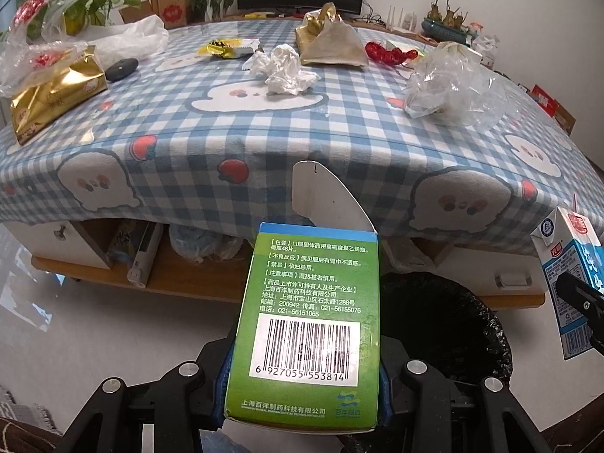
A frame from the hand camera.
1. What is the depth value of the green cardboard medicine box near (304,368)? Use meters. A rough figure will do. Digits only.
0.08
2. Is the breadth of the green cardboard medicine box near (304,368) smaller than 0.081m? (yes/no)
yes
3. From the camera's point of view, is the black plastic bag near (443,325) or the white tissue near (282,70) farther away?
black plastic bag
